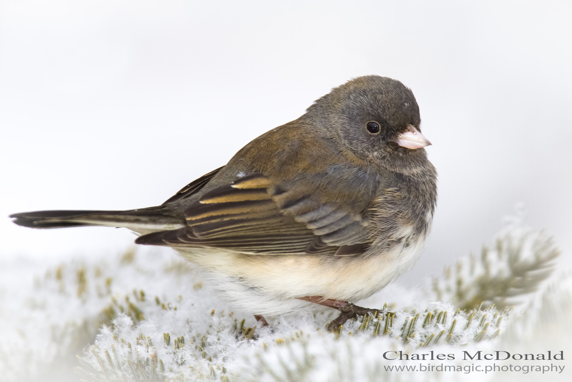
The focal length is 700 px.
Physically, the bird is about 13.4 cm in length.
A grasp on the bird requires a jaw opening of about 6.7 cm.
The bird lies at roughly 22.2 cm from the camera.
